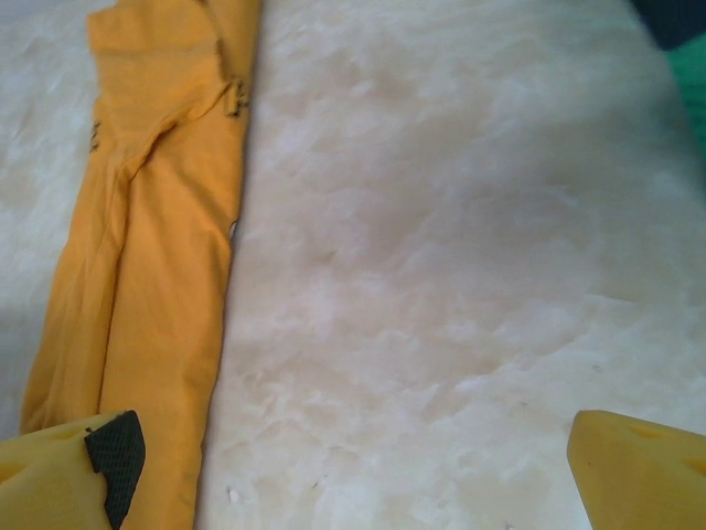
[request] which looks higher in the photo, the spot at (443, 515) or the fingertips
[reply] the fingertips
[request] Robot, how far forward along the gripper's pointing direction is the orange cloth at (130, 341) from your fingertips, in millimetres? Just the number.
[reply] 182
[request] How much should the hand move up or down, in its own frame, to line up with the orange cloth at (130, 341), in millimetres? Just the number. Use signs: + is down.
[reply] 105
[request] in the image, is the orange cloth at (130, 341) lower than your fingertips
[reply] no
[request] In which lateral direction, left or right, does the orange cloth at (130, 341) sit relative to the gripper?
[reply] left
